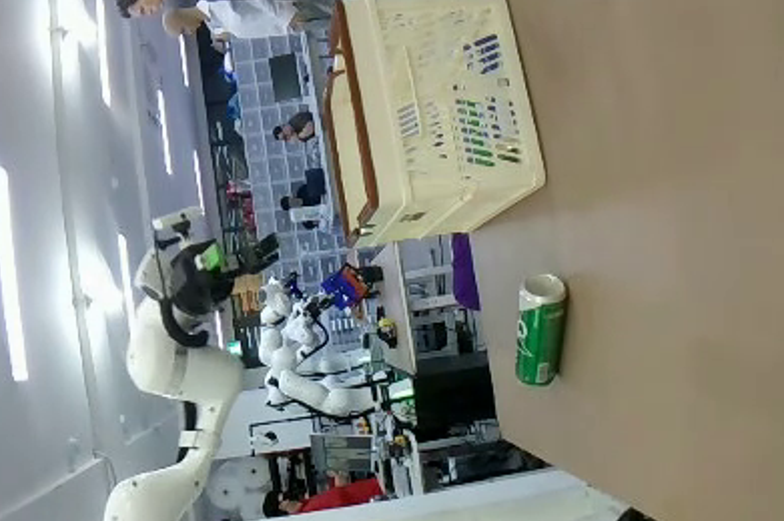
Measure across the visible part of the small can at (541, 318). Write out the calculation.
Actual size ≈ 13.3 cm
Endpoints: (538, 386), (544, 276)
Apparent size = √((544 − 538)² + (386 − 276)²) = 110 px
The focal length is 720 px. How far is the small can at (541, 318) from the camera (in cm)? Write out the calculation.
Distance from the camera = focal length × actual size / apparent size = 720 × 13.3 / 110 = 87.1 cm
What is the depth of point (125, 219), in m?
4.607
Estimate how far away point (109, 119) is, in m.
4.494
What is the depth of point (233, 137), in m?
5.598
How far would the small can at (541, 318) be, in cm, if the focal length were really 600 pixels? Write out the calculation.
Distance from the camera = focal length × actual size / apparent size = 600 × 13.3 / 110 = 72.5 cm
